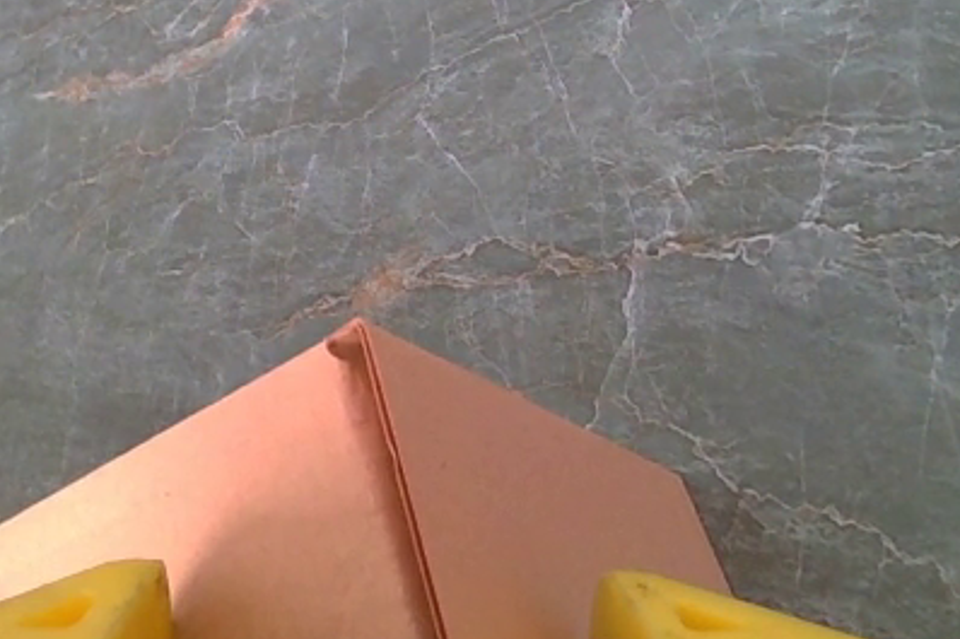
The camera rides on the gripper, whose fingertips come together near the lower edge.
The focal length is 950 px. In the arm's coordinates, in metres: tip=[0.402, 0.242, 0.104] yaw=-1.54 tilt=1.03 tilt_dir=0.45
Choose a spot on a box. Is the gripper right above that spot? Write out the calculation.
Box: pixel (293, 620)
Going straight down, the gripper lands at: (389, 616)
Offset right in the picture: about -0.005 m
Offset up in the picture: about -0.001 m
Picture right, in the arm's axes = (cos(yaw), sin(yaw)) = (cos(-1.54), sin(-1.54)) = (0.031, -1.000)
Picture up, in the arm's axes = (-sin(yaw), cos(yaw)) = (1.000, 0.031)
Move = offset right * picture right + offset up * picture up = -0.005 * (0.031, -1.000) + (-0.001) * (1.000, 0.031) = (-0.001, 0.005) m
New position = tip + move = (0.402, 0.242) + (-0.001, 0.005) = (0.401, 0.247) m
Distance to move = sqrt((-0.001)^2 + 0.005^2) = 0.005 m
Lined up (within 0.02 m)? 0.005 < 0.02, so yes
